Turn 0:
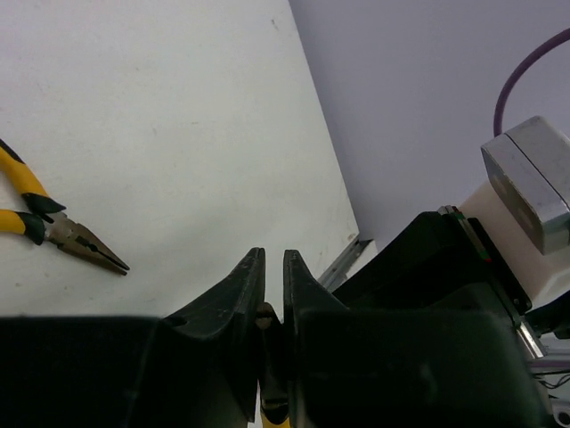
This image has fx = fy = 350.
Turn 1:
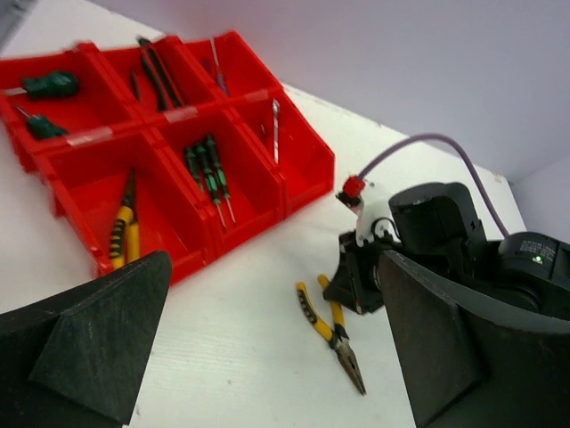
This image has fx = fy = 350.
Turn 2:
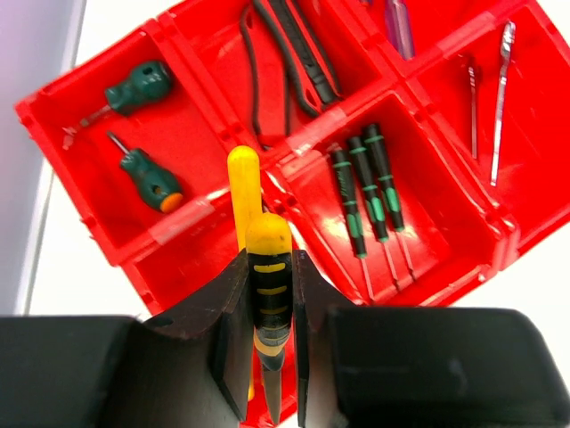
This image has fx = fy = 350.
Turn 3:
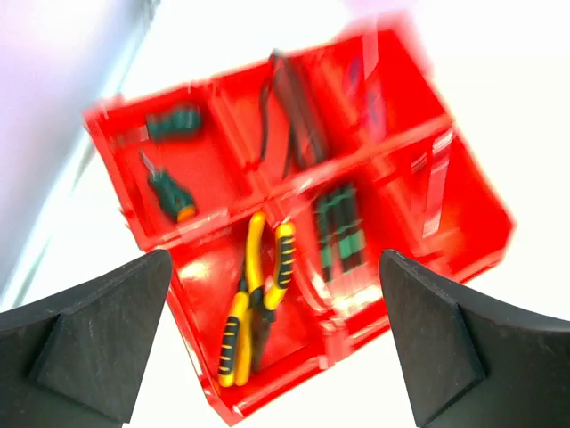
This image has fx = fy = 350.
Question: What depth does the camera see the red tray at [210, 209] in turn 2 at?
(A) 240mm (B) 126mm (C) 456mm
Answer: (A) 240mm

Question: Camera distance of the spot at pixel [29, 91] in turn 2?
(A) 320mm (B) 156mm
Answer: (A) 320mm

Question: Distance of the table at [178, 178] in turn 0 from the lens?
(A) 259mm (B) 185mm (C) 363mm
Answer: (C) 363mm

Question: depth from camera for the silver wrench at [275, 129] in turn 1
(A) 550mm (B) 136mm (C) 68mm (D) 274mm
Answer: (A) 550mm

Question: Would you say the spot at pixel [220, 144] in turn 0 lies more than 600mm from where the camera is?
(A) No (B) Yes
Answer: (A) No

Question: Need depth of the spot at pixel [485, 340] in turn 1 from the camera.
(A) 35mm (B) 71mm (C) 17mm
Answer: (B) 71mm

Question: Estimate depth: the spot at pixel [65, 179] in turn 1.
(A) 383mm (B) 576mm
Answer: (A) 383mm

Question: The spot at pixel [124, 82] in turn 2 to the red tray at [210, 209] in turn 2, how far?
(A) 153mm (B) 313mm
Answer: (A) 153mm

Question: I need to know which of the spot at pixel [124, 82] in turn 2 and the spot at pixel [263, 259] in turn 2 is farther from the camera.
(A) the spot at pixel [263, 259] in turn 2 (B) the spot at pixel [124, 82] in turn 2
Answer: (B) the spot at pixel [124, 82] in turn 2

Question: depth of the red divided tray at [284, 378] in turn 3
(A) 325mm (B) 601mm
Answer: (A) 325mm

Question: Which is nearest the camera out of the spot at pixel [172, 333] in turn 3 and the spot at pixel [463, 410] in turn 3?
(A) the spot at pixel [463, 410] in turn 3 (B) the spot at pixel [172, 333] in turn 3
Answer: (A) the spot at pixel [463, 410] in turn 3

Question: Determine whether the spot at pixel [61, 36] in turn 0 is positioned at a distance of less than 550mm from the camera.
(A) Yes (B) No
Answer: (A) Yes

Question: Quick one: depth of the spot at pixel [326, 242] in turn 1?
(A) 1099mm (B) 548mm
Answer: (B) 548mm

